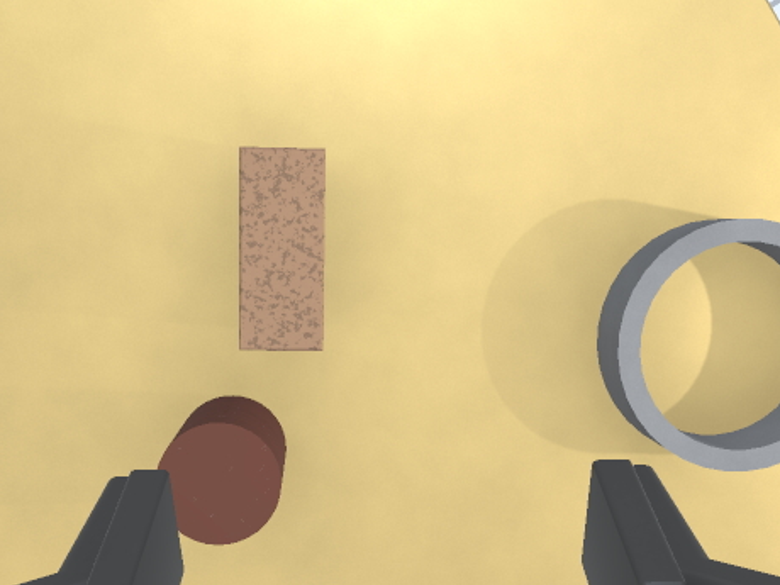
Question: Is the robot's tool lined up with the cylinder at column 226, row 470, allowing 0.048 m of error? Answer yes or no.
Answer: No.

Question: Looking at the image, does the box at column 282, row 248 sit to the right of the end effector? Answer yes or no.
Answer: No.

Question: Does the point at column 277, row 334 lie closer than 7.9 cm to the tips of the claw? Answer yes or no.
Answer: No.

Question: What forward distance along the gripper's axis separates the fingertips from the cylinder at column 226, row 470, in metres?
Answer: 0.120 m more.

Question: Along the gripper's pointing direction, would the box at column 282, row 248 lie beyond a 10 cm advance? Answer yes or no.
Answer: Yes.

